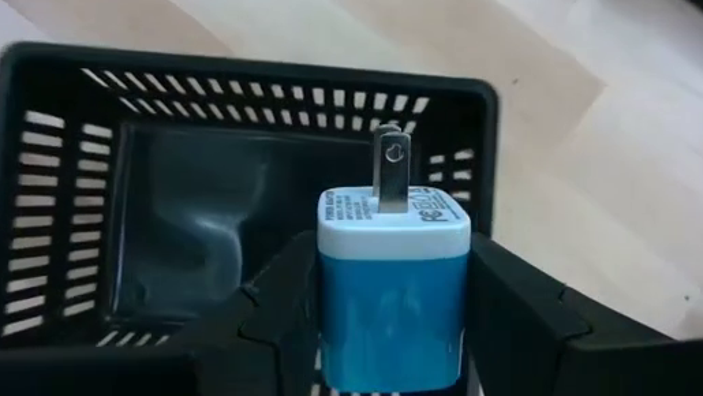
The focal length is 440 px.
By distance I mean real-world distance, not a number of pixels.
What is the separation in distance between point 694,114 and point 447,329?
171 mm

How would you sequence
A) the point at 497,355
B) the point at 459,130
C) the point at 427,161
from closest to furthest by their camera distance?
the point at 497,355
the point at 459,130
the point at 427,161

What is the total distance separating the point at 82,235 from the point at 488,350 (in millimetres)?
156

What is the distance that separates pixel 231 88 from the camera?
0.148 m

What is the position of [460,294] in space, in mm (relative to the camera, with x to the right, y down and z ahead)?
(23, 20, 93)

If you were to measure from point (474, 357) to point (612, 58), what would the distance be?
0.157 meters

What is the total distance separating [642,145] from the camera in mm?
187

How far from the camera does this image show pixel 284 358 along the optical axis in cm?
6.5

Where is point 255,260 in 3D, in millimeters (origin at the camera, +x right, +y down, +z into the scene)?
(-39, 26, 186)

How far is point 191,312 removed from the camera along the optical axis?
185 mm

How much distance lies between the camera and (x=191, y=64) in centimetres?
13.2

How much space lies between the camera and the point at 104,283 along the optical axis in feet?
0.594

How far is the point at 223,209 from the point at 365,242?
0.112 metres

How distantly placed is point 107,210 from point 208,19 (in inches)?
3.49

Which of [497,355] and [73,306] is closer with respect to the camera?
[497,355]

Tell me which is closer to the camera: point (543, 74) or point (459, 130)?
point (459, 130)

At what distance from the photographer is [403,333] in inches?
3.53

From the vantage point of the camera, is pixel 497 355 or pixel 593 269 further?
pixel 593 269

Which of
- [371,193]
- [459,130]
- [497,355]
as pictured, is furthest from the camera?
[459,130]

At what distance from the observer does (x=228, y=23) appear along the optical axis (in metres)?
0.185

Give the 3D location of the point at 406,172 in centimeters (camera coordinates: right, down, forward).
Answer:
(1.1, -0.5, 9.3)

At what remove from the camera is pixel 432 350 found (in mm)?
91

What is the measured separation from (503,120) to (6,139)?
0.577 ft
